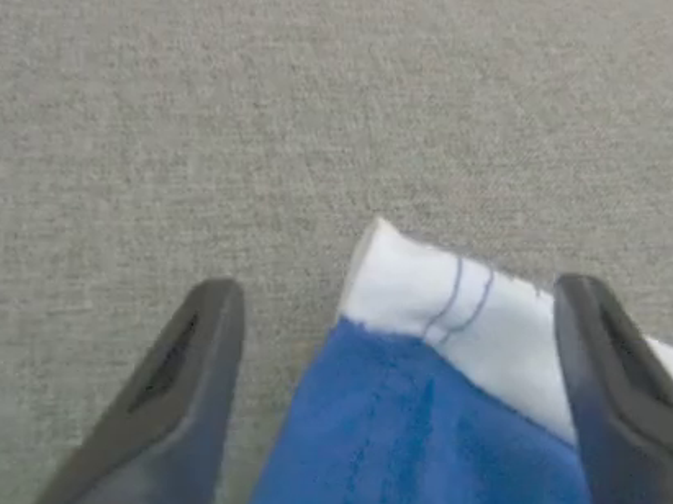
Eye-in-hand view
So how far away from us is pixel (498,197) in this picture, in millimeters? Approximately 152 millimeters.
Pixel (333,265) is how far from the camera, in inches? I'd estimate 5.4 inches.
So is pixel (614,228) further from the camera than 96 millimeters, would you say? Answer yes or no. yes
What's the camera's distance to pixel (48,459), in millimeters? Estimated at 110 millimeters.
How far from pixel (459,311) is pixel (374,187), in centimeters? That's roughly 3.3 centimeters.
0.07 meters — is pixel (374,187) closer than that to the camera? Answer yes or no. no
